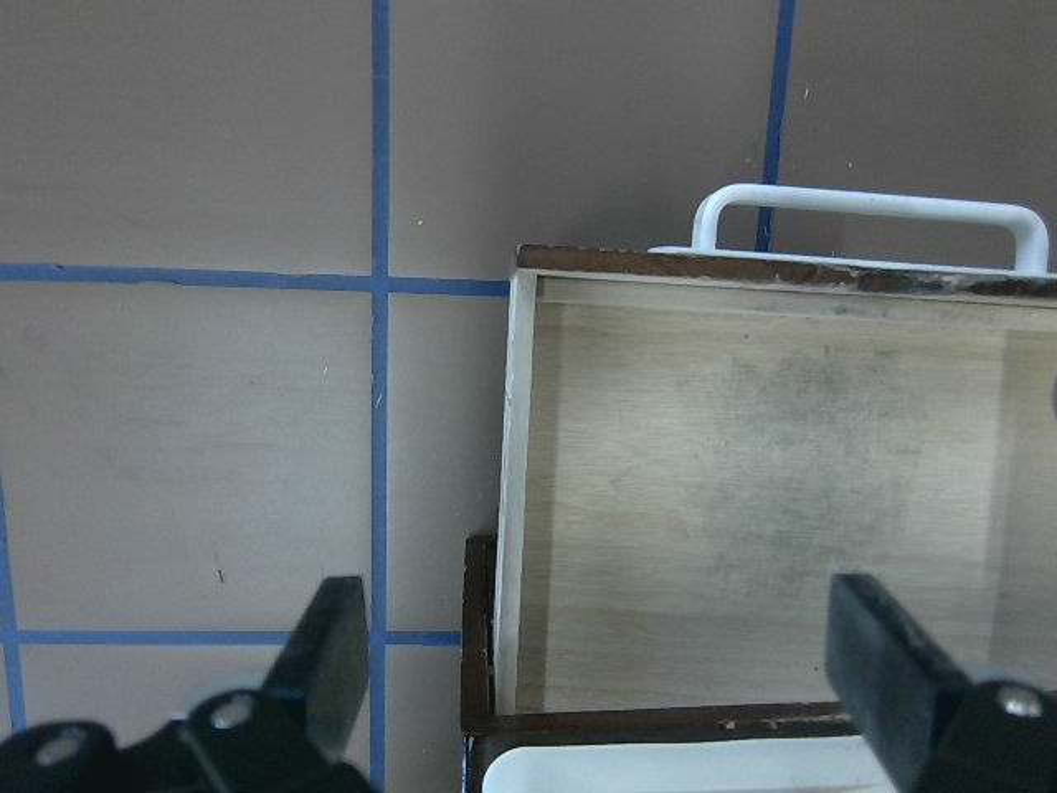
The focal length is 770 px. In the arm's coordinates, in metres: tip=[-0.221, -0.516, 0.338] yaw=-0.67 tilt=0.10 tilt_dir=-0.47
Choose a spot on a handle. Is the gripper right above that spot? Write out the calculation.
Handle: at (1021, 222)
Spot straight below the gripper: (533, 389)
Offset right in the picture ≈ 0.222 m
Offset up in the picture ≈ 0.077 m
Picture right, in the arm's axes = (cos(yaw), sin(yaw)) = (cos(-0.67), sin(-0.67)) = (0.784, -0.621)
Picture up, in the arm's axes = (-sin(yaw), cos(yaw)) = (0.621, 0.784)
Move = offset right × picture right + offset up × picture up = 0.222 × (0.784, -0.621) + 0.077 × (0.621, 0.784) = (0.222, -0.077) m
New position = tip + move = (-0.221, -0.516) + (0.222, -0.077) = (0.001, -0.593) m
Length of the move = √(0.222² + (-0.077)²) = 0.235 m
Lined up (within 0.02 m)? 0.235 ≥ 0.02, so no
